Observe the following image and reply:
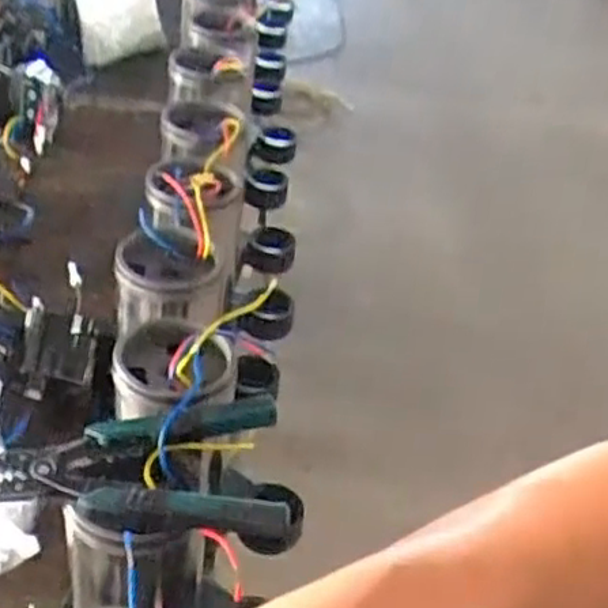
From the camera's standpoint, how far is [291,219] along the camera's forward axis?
7.446 ft

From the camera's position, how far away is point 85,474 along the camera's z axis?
1.691 ft

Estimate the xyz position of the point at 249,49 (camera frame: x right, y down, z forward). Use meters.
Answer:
(-0.075, -0.330, 1.205)

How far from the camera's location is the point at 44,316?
2.497 ft

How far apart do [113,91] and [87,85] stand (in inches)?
1.60

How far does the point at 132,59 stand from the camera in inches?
54.93

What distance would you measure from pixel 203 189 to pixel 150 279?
14.3 centimetres

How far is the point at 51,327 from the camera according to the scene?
0.77m

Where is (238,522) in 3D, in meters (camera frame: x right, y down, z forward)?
(-0.039, 0.130, 0.504)

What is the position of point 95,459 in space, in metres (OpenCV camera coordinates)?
(-0.129, 0.096, 0.526)

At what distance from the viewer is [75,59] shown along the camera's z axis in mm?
1440

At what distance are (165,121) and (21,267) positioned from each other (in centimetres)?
23.8

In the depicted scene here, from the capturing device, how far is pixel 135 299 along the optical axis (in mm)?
691

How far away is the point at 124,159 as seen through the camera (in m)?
1.17

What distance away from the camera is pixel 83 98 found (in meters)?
1.29
